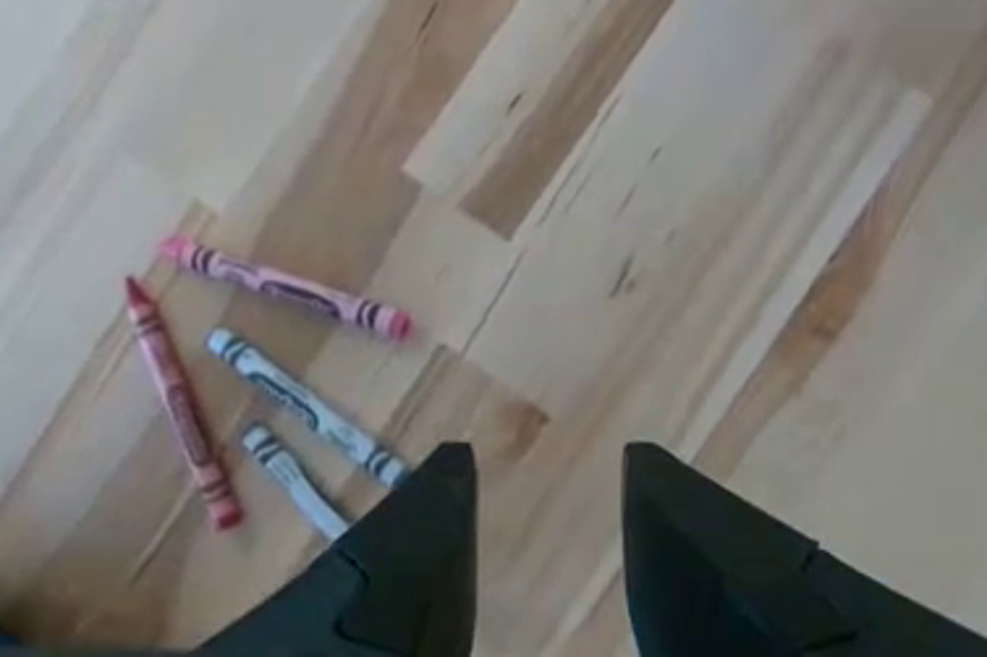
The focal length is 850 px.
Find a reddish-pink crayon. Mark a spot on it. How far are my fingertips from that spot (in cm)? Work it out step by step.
Where the fingertips would meet: at (557, 488), depth ≈ 11.0 cm
Reddish-pink crayon: at (378, 318), depth ≈ 28.1 cm
Forward = object depth - fingertip depth = 28.1 - 11.0 = 17.1 cm
Right of the fingertips ≈ -4.3 cm
Down from the fingertips ≈ -2.6 cm
Distance = √(forward² + right² + down²) = √(17.1² + (-4.3)² + (-2.6)²) = 17.8 cm
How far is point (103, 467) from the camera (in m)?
0.292
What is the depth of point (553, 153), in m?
0.281
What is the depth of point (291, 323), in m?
0.287
